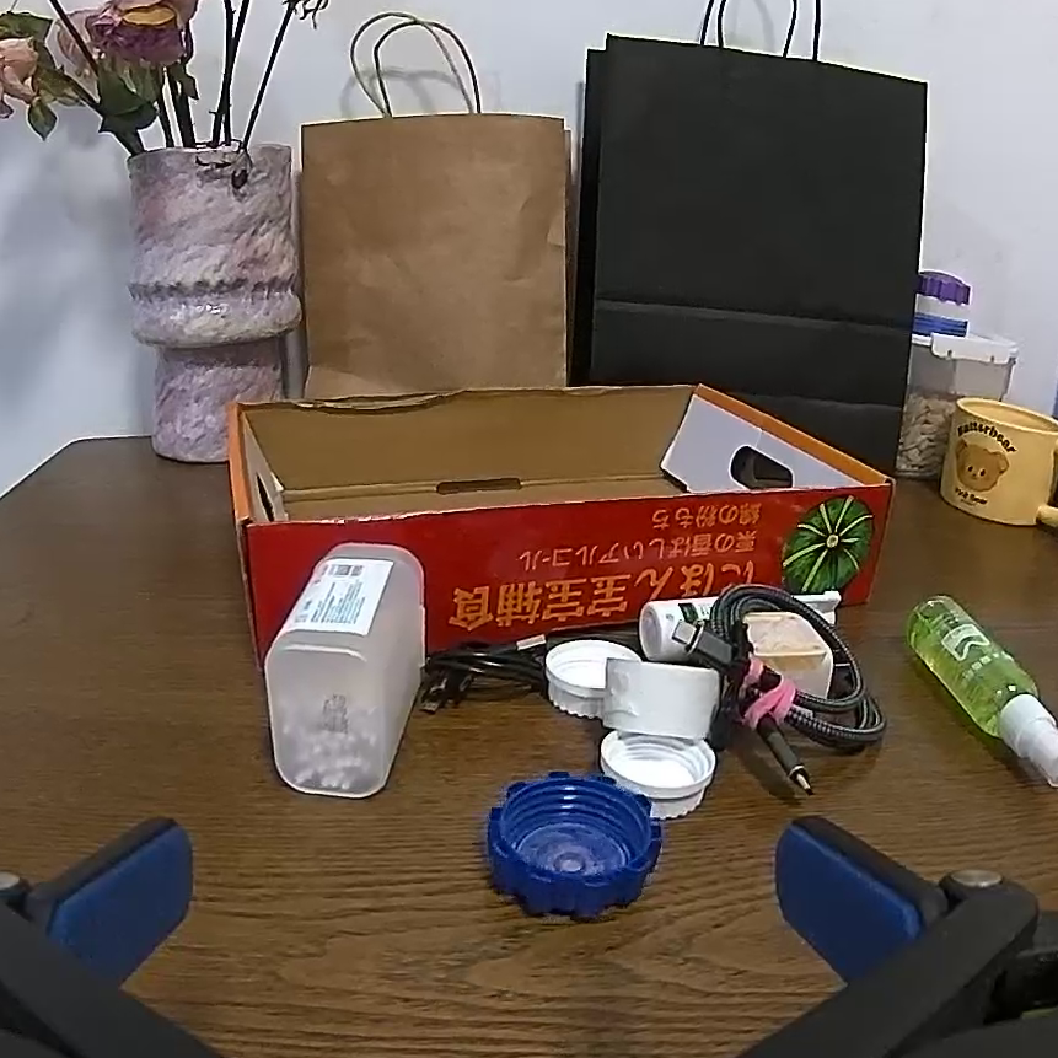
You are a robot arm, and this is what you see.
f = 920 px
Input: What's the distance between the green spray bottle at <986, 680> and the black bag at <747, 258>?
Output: 38.9 cm
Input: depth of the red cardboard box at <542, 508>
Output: 39.6 cm
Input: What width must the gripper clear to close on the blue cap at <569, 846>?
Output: 5.3 cm
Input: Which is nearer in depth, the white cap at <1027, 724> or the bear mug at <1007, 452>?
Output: The white cap
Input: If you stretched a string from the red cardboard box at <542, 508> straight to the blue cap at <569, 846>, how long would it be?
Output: 16.4 cm
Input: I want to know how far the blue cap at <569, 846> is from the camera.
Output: 28.1 cm
